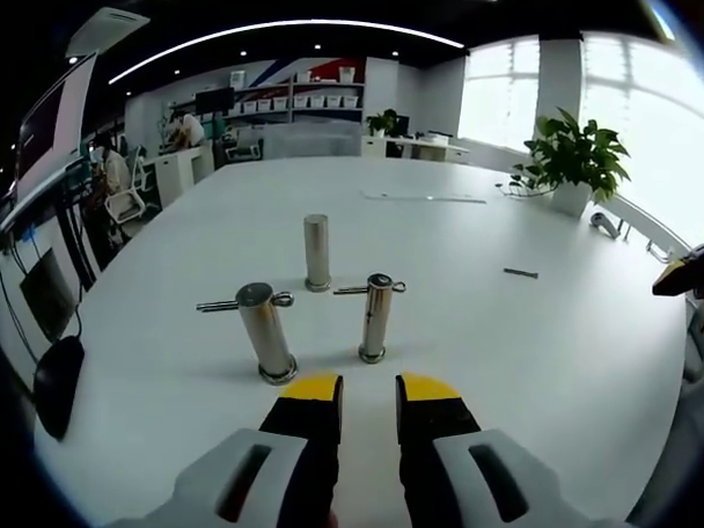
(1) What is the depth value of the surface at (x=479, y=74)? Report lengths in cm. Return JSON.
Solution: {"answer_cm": 263.0}
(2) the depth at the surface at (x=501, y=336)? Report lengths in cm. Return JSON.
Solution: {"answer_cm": 16.8}
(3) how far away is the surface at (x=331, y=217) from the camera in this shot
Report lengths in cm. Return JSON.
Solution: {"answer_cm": 36.3}
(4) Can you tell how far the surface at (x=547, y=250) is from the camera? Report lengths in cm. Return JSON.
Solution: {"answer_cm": 31.2}
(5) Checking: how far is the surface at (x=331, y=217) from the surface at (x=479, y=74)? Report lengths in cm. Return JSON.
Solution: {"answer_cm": 426.4}
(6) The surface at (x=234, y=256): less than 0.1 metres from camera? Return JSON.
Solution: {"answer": false}
